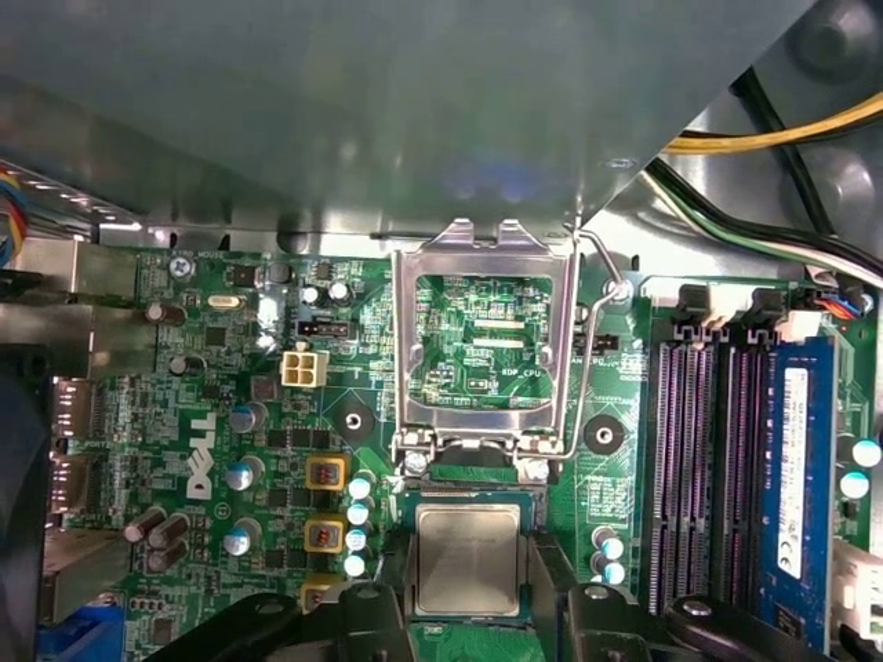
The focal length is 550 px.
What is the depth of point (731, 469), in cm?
15.7
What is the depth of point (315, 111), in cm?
8.4
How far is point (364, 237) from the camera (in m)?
0.174
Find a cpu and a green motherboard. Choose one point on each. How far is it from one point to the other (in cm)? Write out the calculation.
Cpu: pixel (468, 552), depth: about 15.7 cm
Green motherboard: pixel (206, 415), depth: about 16.8 cm
Difference across the image: about 8.9 cm
Depth difference = 16.8 - 15.7 = 1.1 cm
Total distance = sqrt(difference across the image^2 + depth difference^2) = sqrt(8.9^2 + 1.1^2) = 9.0 cm
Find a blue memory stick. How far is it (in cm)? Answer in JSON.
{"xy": [798, 469], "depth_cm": 14.0}
